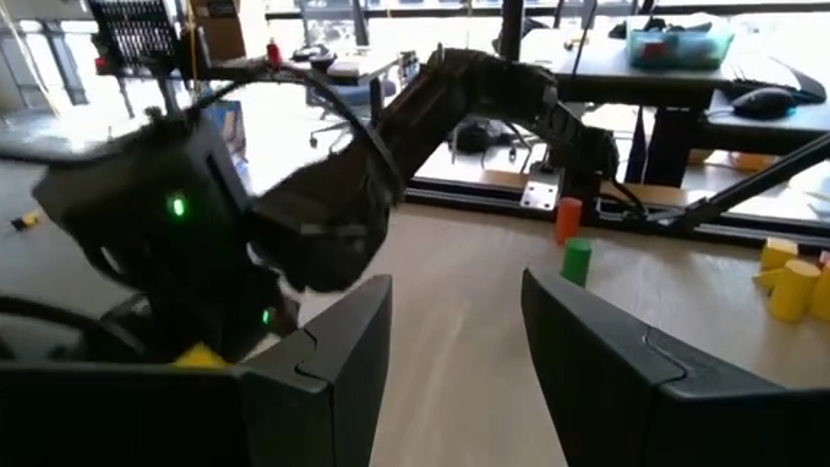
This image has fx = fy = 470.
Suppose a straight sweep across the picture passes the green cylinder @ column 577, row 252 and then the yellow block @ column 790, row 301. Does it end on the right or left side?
right
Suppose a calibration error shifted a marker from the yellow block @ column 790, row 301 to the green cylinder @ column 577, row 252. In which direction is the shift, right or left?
left
